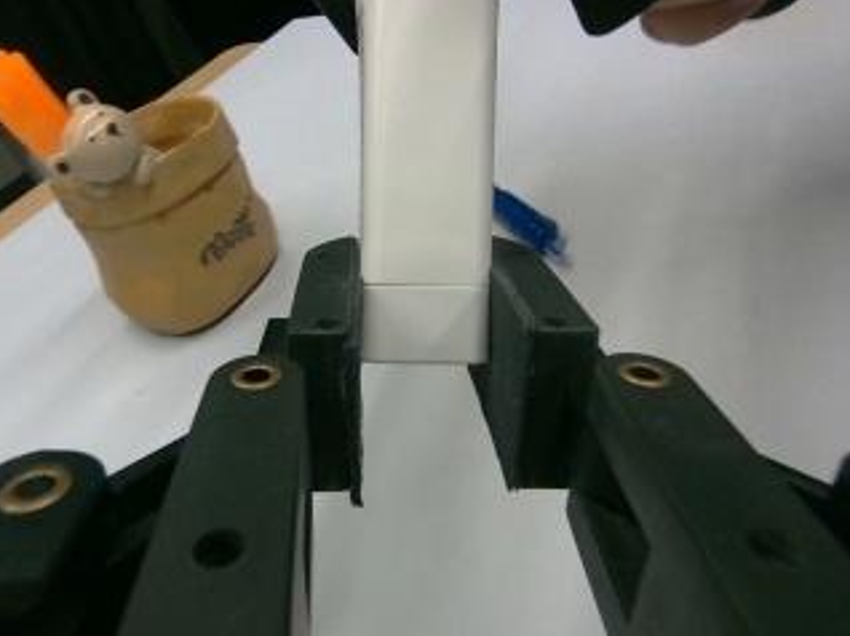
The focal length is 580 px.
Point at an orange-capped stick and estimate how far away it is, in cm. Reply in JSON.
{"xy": [6, 84], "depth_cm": 20.4}
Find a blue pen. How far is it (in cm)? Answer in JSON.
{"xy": [533, 228], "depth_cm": 24.6}
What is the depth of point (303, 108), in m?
0.427
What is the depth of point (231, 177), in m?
0.249
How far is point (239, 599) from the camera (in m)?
0.046
